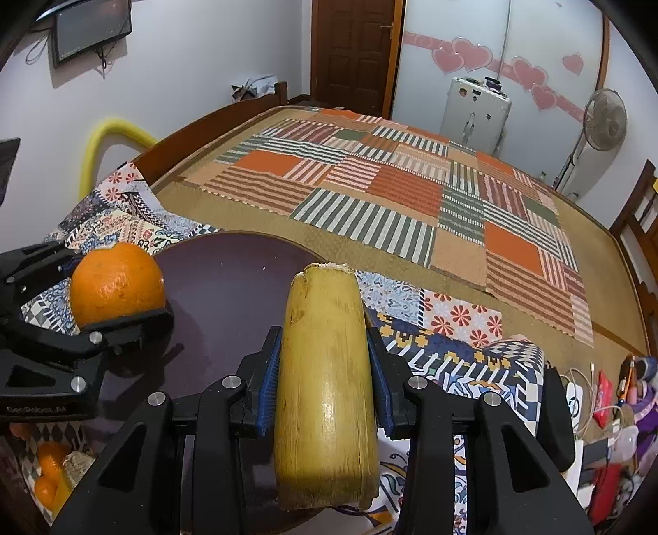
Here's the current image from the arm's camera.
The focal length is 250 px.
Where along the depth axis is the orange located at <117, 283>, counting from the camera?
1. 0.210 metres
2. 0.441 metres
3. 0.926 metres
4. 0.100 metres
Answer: 4
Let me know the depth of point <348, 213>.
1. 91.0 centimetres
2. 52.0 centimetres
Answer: 2
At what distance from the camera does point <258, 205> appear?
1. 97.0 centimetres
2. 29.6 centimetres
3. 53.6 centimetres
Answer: 3
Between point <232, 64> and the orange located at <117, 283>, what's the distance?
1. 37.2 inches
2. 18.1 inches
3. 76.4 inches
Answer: 3
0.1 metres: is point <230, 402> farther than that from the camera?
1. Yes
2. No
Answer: 2
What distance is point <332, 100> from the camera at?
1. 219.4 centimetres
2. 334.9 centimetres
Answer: 1
